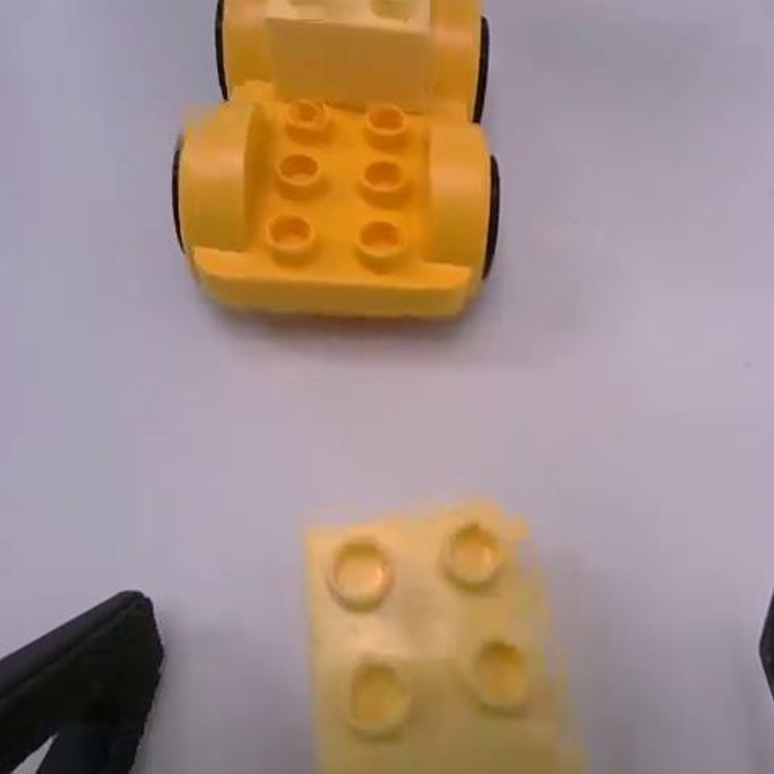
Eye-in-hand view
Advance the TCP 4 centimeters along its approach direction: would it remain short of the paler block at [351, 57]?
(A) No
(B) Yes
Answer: (B)
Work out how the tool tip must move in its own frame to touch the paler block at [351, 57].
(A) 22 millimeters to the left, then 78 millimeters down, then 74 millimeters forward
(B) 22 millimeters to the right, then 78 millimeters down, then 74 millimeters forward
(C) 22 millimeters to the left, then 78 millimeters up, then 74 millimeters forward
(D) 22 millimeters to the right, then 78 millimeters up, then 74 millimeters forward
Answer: (C)
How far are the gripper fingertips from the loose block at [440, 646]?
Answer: 6 millimeters
